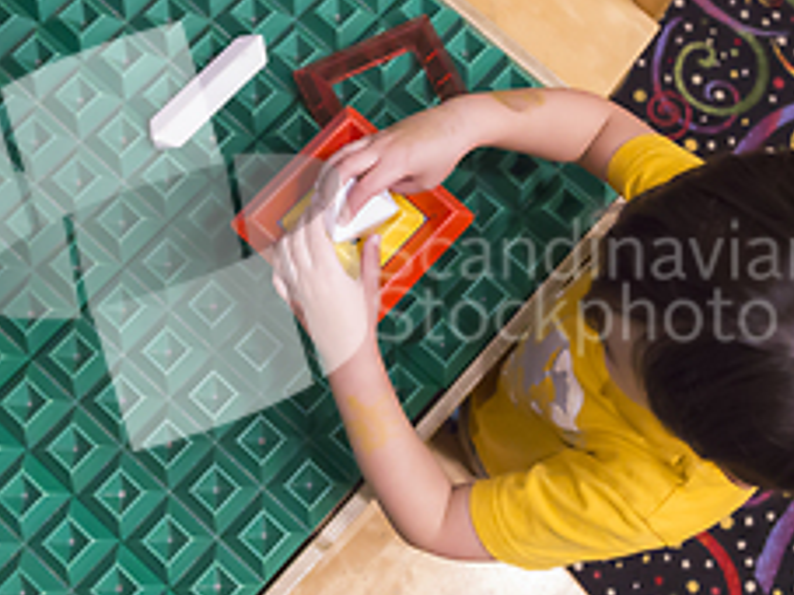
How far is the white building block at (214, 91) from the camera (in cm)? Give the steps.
Endpoints: (153, 145), (263, 38)
True size ≈ 14.7 cm
Size in pixels = √((263 - 153)² + (145 - 38)²) = 153 px
Focal length ≈ 1090 px
Depth = focal length · true size / size in pixels = 1090 · 14.7 / 153 = 104.7 cm
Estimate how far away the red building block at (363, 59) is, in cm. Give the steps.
Endpoints: (308, 112), (447, 52)
True size ≈ 15.0 cm
Size in pixels = √((447 - 308)² + (112 - 52)²) = 151 px
Depth = focal length · true size / size in pixels = 1090 · 15.0 / 151 = 108.3 cm
